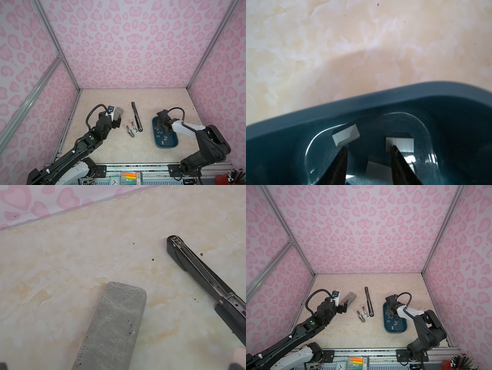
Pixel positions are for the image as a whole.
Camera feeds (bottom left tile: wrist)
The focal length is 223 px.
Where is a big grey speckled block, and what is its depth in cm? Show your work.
Position in the image: (109, 347)
Edges: (82, 340), (132, 354)
Apparent span = √((132 − 82)² + (354 − 340)²) = 52 px
Actual span ≈ 6.9 cm
Depth = focal length × actual span ÷ apparent span = 223 × 6.9 ÷ 52 = 29.6 cm
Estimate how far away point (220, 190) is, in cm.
53.5
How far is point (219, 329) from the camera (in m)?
0.33
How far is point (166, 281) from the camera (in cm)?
39.1
